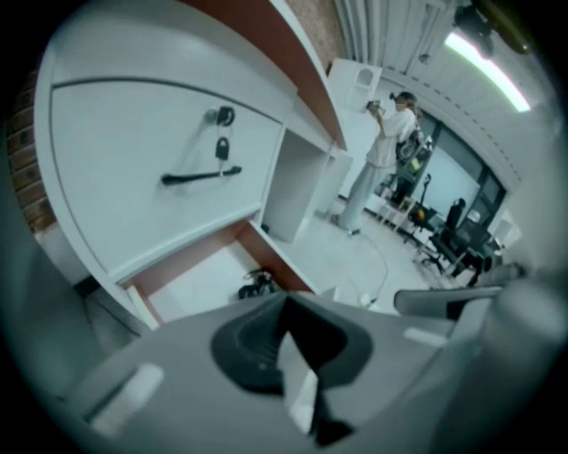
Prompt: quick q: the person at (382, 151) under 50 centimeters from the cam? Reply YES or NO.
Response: NO

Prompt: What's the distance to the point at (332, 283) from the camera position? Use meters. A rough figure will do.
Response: approximately 0.77 meters

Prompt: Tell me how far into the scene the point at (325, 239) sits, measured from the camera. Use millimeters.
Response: approximately 1134 millimeters

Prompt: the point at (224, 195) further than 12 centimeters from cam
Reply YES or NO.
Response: YES

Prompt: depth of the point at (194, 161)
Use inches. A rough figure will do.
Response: approximately 5 inches

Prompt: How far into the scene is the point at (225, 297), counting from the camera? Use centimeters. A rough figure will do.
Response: approximately 27 centimeters

